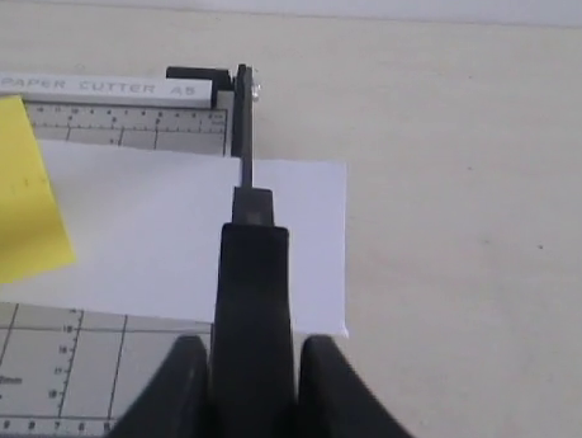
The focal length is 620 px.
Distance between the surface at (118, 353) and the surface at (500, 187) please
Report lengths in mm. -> 255 mm.
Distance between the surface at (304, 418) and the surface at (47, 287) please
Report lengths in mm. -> 236 mm.
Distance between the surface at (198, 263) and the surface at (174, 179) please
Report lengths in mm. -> 57 mm.
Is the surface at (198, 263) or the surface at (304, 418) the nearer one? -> The surface at (304, 418).
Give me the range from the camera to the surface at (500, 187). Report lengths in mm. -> 400 mm.
